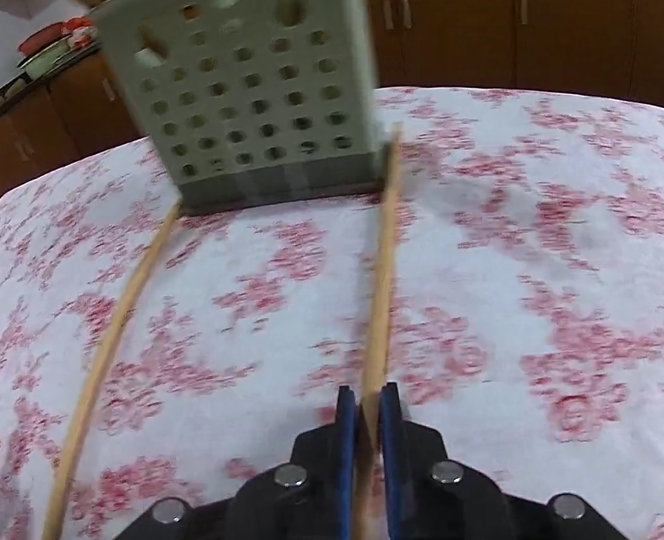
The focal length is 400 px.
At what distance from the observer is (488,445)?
0.107 meters

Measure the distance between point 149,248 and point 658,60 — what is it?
5.243ft

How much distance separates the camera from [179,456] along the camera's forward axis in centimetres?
12.5

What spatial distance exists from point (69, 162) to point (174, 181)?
176.5 cm

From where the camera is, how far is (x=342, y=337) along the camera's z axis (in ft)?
0.484

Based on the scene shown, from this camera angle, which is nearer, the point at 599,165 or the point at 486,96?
the point at 599,165

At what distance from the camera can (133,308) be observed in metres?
0.186

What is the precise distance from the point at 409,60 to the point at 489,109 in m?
1.077

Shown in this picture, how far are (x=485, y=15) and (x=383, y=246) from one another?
1.231 m

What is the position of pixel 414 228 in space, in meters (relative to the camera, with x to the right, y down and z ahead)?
(0.038, -0.020, 0.182)

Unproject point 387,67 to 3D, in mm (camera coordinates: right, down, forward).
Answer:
(169, -680, 1190)

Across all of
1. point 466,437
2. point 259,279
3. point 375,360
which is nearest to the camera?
point 466,437

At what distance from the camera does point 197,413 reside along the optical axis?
0.446ft

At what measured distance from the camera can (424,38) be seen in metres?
1.095

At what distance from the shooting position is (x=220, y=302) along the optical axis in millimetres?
174

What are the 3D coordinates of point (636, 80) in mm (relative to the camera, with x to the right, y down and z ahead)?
(1054, -717, 979)

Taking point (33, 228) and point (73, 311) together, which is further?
point (33, 228)

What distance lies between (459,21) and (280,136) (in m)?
1.182

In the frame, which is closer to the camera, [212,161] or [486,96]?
[212,161]

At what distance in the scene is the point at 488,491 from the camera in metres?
0.066

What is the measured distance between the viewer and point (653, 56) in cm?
89.0

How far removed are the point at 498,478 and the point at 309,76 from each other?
0.177 m

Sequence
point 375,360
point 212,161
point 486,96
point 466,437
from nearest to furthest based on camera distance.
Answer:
point 466,437
point 375,360
point 212,161
point 486,96
